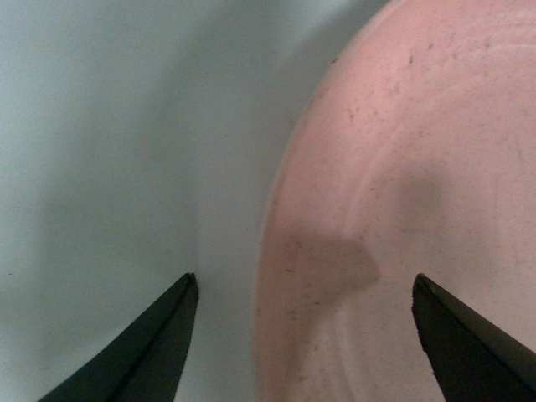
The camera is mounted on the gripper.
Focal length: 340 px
wrist cam up-down from the tool axis to the beige plate seen at (406, 177) (millimeters) = 23 up
fingertip plane to the beige plate seen at (406, 177) (millimeters) = 22
the beige plate seen at (406, 177) left or right of hand = right
